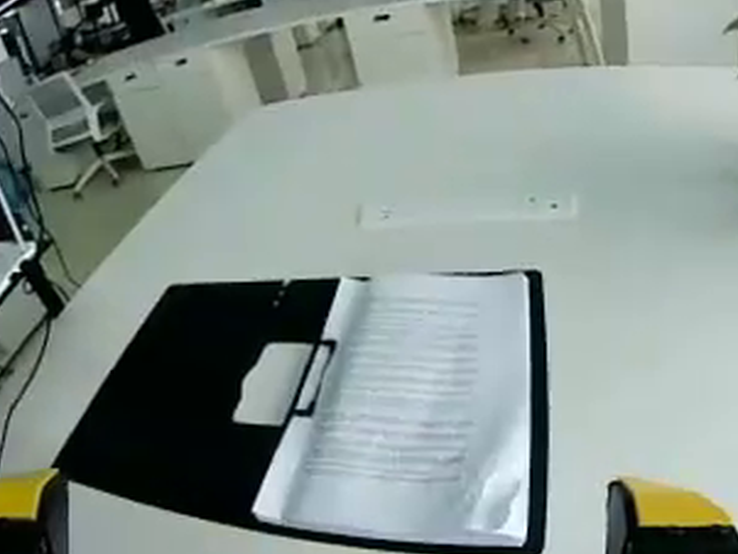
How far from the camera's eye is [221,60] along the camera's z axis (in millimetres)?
2612

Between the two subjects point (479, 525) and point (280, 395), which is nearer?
point (479, 525)

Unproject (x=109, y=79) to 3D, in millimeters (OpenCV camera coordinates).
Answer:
(-1567, -1206, 2700)

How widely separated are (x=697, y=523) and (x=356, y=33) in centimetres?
259.0

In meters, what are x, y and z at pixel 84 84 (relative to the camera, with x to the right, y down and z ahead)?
(-1.853, -1.270, 2.860)

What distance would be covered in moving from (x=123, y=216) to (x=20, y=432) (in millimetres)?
2377

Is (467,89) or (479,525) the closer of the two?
(479,525)

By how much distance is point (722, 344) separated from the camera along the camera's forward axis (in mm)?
411

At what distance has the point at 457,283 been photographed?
0.556 m

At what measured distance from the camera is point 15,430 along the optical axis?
0.519 m

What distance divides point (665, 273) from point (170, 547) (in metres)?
0.561

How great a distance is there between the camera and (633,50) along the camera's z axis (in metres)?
2.387

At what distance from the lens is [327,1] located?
2.844m

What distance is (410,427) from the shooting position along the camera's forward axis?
0.423 meters

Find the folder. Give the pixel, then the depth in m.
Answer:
(175, 388), 0.530 m

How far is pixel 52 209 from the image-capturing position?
10.101ft

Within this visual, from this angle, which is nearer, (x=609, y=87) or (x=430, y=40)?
(x=609, y=87)

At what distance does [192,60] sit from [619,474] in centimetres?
277.4
